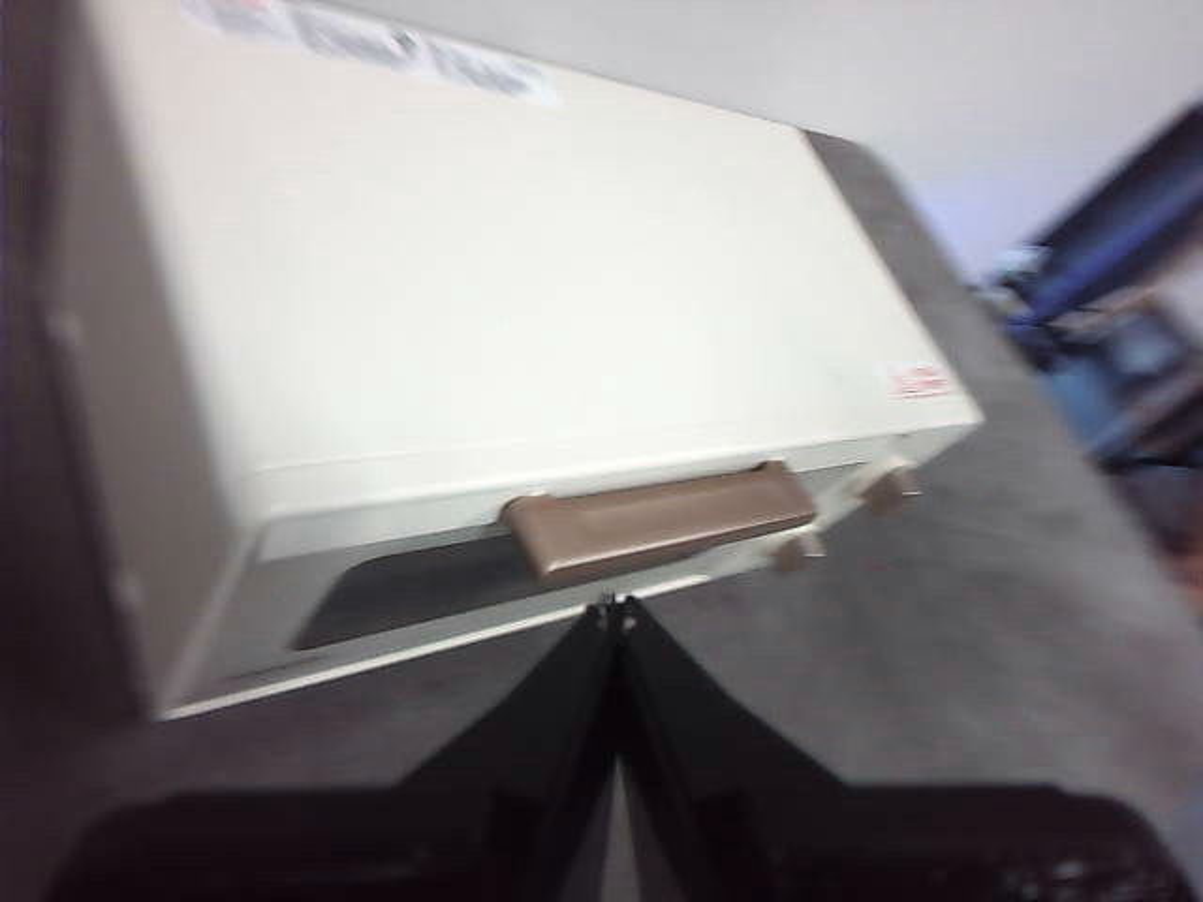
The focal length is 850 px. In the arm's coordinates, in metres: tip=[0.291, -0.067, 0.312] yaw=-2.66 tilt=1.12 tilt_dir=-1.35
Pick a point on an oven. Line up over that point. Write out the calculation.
Oven: at (527, 322)
Going straight down, the gripper lands at: (419, 834)
Error right in the image ≈ 0.011 m
Error up in the image ≈ 0.168 m
Image right, in the arm's axes = (cos(yaw), sin(yaw)) = (cos(-2.66), sin(-2.66)) = (-0.886, -0.463)
Image up, in the arm's axes = (-sin(yaw), cos(yaw)) = (0.463, -0.886)
Move = error right × image right + error up × image up = 0.011 × (-0.886, -0.463) + 0.168 × (0.463, -0.886) = (0.068, -0.154) m
Target = tip + move = (0.291, -0.067) + (0.068, -0.154) = (0.359, -0.221) m
Length of the move = √(0.068² + (-0.154)²) = 0.168 m
Already lined up (within 0.02 m)? 0.168 ≥ 0.02, so no
